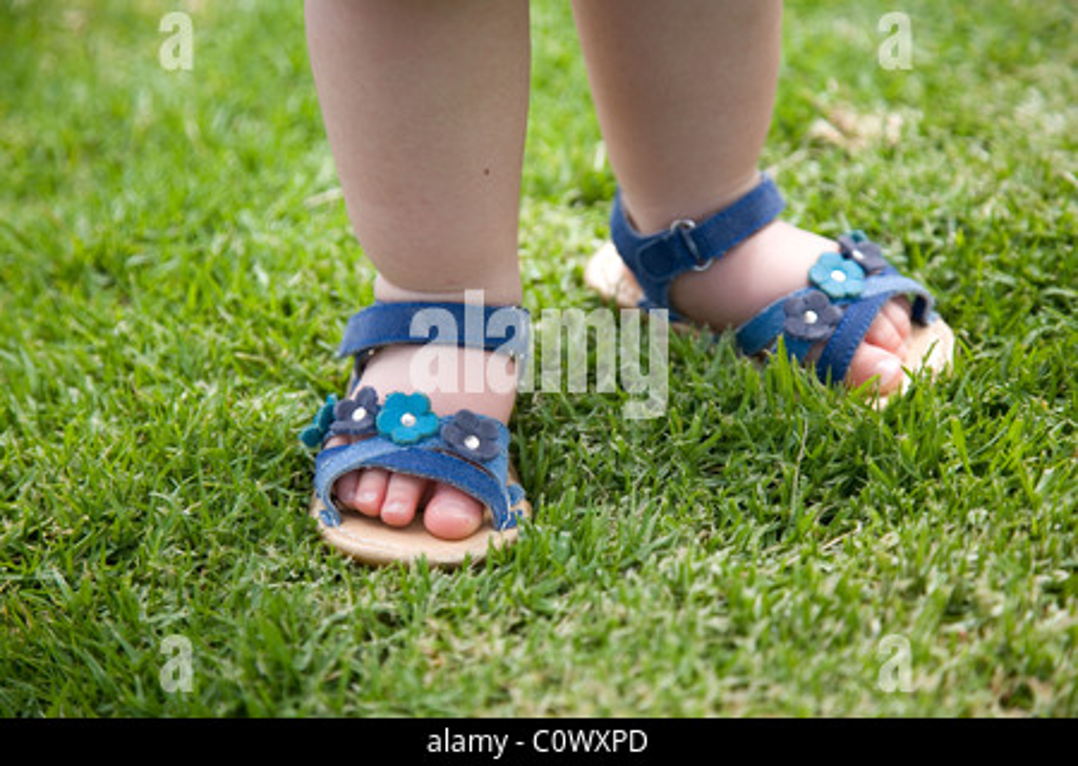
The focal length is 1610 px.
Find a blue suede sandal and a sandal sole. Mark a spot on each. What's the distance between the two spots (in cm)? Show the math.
Blue suede sandal: at (791, 314), depth ≈ 51.7 cm
Sandal sole: at (413, 537), depth ≈ 47.6 cm
Difference in the image plane ≈ 13.6 cm
Depth difference = 51.7 - 47.6 = 4.1 cm
Straight-line distance = sqrt(difference in the image plane^2 + depth difference^2) = sqrt(13.6^2 + 4.1^2) = 14.2 cm
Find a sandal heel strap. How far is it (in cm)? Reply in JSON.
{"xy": [439, 326], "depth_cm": 49.2}
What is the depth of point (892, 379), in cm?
50.7
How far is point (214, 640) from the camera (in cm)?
44.9
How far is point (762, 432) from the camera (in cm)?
49.8
